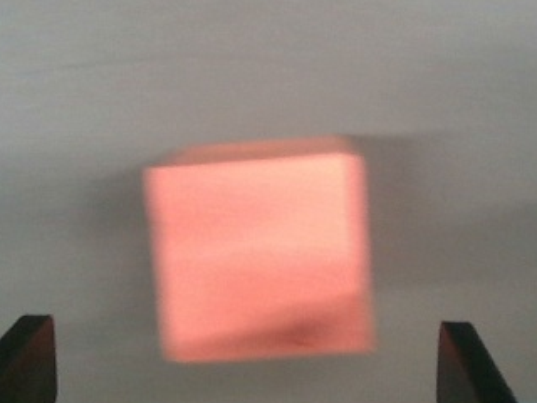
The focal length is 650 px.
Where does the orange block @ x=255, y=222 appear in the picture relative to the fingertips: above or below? above
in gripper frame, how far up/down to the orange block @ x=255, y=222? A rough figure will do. up by 3 cm
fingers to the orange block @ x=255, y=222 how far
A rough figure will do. 4 cm
